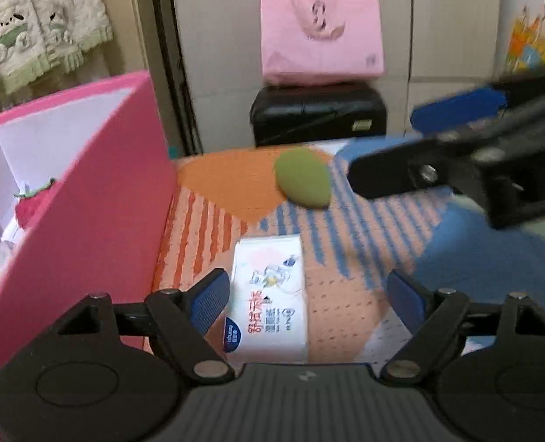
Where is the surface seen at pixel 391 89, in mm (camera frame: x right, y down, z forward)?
(373, -418, 933)

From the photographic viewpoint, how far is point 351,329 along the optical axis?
6.81 inches

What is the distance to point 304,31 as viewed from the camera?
28.25 inches

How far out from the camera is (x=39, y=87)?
86.0 centimetres

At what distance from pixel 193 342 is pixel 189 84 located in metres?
0.974

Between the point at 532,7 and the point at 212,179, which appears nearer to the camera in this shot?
the point at 212,179

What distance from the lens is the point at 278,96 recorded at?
0.792 metres

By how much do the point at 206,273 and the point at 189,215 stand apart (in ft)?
0.217

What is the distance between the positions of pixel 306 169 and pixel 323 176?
14 millimetres

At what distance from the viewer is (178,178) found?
0.308 meters

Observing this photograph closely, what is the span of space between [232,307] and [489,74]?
119.1cm

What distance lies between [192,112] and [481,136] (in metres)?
1.010

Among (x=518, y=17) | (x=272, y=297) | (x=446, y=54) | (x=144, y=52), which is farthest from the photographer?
(x=144, y=52)

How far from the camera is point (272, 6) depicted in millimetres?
706

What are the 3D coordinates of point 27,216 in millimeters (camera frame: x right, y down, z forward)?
(-223, 1, 236)

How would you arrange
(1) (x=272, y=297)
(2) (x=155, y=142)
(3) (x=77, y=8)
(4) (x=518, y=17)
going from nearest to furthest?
(1) (x=272, y=297) < (2) (x=155, y=142) < (4) (x=518, y=17) < (3) (x=77, y=8)

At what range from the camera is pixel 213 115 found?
979mm

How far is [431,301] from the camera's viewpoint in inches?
3.84

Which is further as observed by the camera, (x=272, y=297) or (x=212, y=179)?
(x=212, y=179)

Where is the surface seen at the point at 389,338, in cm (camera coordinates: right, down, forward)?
(6.3, 6.6, 16.4)

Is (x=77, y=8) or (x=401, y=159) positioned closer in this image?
(x=401, y=159)

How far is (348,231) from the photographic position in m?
0.232

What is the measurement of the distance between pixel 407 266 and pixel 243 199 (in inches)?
5.58
